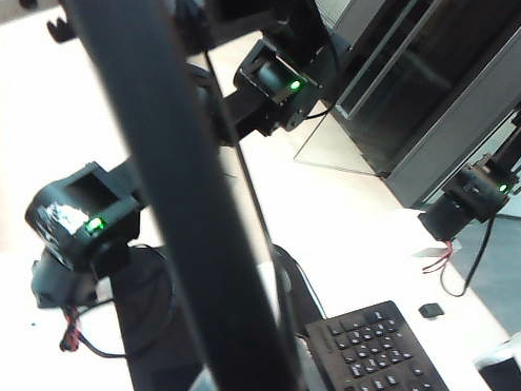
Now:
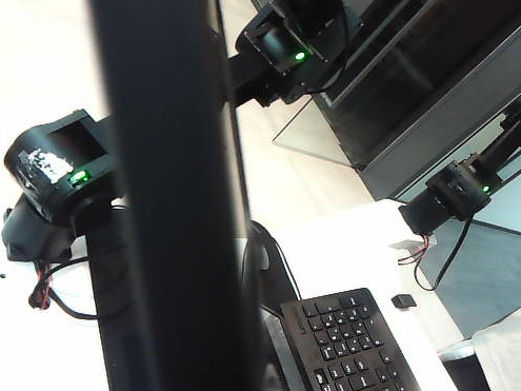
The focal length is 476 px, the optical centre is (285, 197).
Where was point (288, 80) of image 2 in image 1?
[287, 108]
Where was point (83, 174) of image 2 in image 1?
[99, 222]
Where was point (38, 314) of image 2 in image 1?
[68, 356]
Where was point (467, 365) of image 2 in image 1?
[506, 369]
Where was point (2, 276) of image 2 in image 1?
[33, 325]
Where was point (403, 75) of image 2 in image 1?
[418, 77]
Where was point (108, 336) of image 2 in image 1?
[137, 372]
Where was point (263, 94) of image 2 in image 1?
[264, 124]
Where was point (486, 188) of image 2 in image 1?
[504, 187]
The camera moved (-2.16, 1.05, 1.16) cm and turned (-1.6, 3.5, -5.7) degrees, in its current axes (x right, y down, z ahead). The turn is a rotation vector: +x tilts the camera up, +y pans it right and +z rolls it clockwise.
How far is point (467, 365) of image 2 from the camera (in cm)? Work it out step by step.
Match in image 1: (506, 369)
Lens distortion: small
Without the rotation = (506, 369) rotated by (1.6, -3.5, 5.7) degrees = (453, 369)
Disparity in x = 453 − 467 = -14 px
Pixels from centre = 453 − 285 = 168 px
Depth = (focal length × move right − pixels from centre × move ahead) ÷ disparity = (476 × (-2.16) − 168 × 1.16) ÷ (-14) = (-1028.16 − 194.88) ÷ (-14) = -1223.04 ÷ (-14) = 87.4 cm
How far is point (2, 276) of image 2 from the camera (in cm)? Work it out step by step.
Match in image 1: (33, 325)
Lens distortion: small
Without the rotation = (33, 325) rotated by (1.6, -3.5, 5.7) degrees = (-15, 287)
Disparity in x = -15 − 2 = -17 px
Pixels from centre = -15 − 285 = -300 px
Depth = (focal length × move right − pixels from centre × move ahead) ÷ disparity = (476 × (-2.16) − (-300) × 1.16) ÷ (-17) = (-1028.16 − (-348)) ÷ (-17) = -680.16 ÷ (-17) = 40.0 cm
